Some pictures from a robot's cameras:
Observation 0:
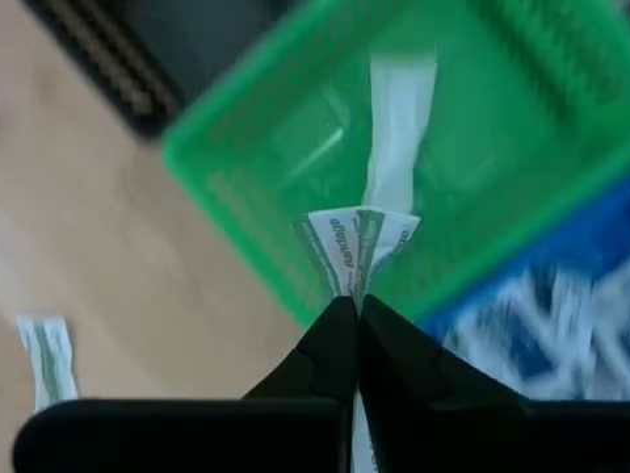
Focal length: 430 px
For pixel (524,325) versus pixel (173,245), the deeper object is pixel (173,245).
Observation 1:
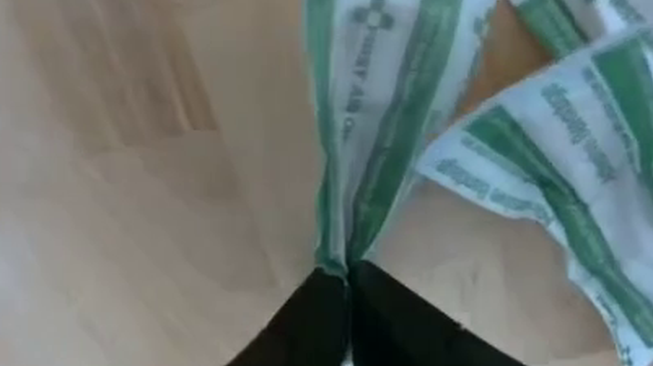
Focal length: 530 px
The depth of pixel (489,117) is 0.086 meters.
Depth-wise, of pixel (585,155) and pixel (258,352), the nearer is pixel (258,352).
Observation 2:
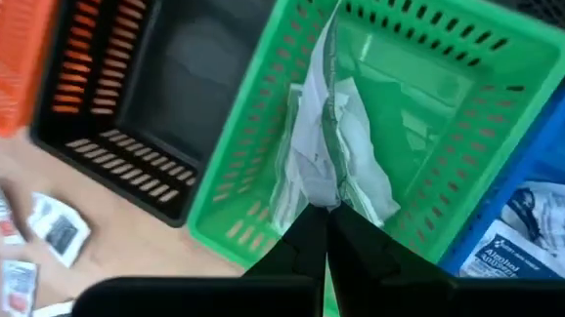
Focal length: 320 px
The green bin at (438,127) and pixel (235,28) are 0.134 meters apart.
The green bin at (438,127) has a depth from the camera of 0.174 meters.
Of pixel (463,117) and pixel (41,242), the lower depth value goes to pixel (463,117).
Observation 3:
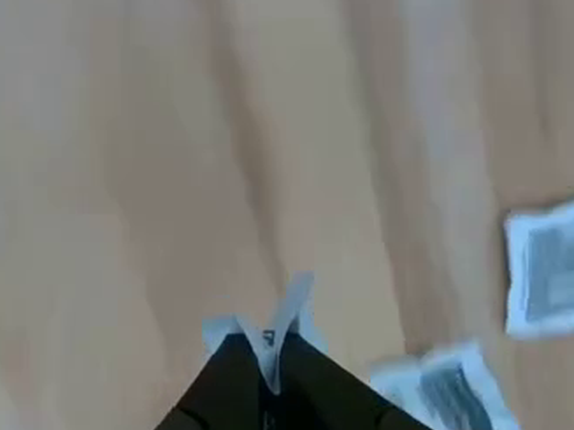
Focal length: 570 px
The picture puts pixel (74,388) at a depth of 0.206 meters.
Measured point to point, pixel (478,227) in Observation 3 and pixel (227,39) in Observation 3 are 0.120 meters apart.
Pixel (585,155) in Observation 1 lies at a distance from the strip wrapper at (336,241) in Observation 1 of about 0.046 meters.
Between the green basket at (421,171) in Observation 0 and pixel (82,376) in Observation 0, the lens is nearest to the green basket at (421,171) in Observation 0.
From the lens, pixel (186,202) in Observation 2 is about 0.172 meters away.
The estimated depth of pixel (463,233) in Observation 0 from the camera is 0.184 meters.
